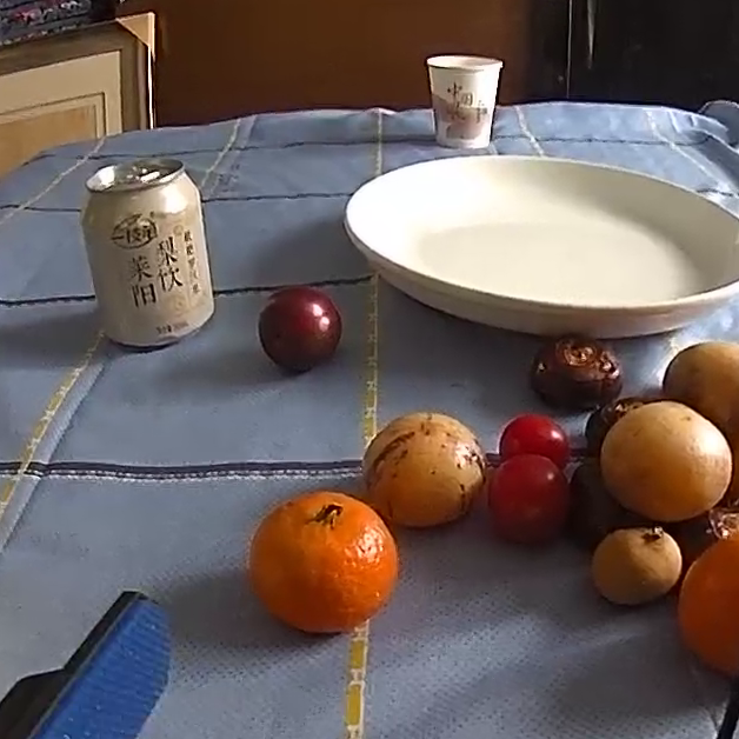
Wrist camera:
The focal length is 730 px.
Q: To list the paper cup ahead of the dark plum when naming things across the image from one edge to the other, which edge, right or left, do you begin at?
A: Right
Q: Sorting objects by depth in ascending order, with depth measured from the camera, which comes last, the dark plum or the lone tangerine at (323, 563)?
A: The dark plum
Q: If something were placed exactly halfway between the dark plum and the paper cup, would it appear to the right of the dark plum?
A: Yes
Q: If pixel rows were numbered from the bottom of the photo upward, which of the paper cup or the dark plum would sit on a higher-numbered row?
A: The paper cup
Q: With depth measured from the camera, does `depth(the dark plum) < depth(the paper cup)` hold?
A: Yes
